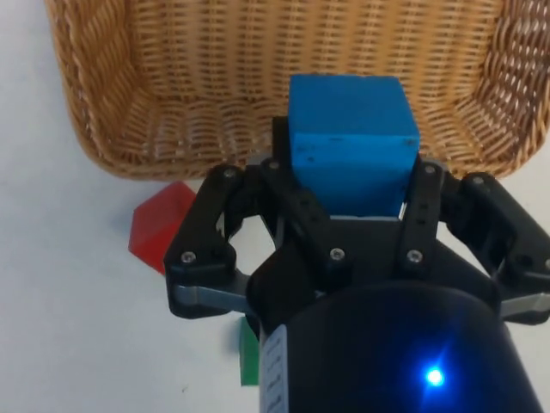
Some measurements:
Tell me the distance from the viewpoint to pixel 147,391. Tell me briefly.
Maybe 61.1 cm.
If I'm looking through this camera, how far away is the cube at 351,142? Tell me briefly.
Estimated at 17.4 cm.
How far away does pixel 187,330 sit from the point where this was shot? Answer in a sentence.
The camera is 54.4 cm from pixel 187,330.
Is pixel 247,124 nearer the camera than pixel 329,361, or is it the reverse? Answer in a sentence.
I'd say pixel 329,361.
I'd like the distance from the camera to pixel 306,354. Answer in a sentence.
The depth is 11.2 cm.
Please compute the straight-line distance between the cube at 351,142 and pixel 147,391. Answer in a sentence.
My estimate is 52.3 cm.
Length of the straight line joining pixel 78,383 and pixel 247,124? Answer in a sentence.
My estimate is 39.5 cm.
